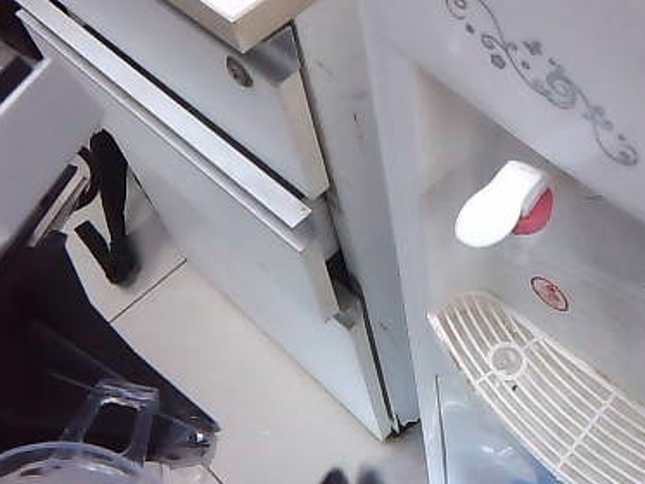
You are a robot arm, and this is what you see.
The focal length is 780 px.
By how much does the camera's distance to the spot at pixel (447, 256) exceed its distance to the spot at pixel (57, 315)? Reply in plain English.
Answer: Along the optical axis, the spot at pixel (447, 256) is offset behind the spot at pixel (57, 315) by 18.9 cm.
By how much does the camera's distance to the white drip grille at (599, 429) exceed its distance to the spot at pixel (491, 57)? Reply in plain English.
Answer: Along the optical axis, the white drip grille at (599, 429) is offset behind the spot at pixel (491, 57) by 18.4 cm.
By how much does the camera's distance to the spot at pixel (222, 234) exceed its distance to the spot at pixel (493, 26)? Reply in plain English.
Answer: Along the optical axis, the spot at pixel (222, 234) is offset behind the spot at pixel (493, 26) by 60.2 cm.
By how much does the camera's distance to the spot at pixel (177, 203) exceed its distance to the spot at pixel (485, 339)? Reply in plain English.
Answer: Along the optical axis, the spot at pixel (177, 203) is offset behind the spot at pixel (485, 339) by 43.9 cm.
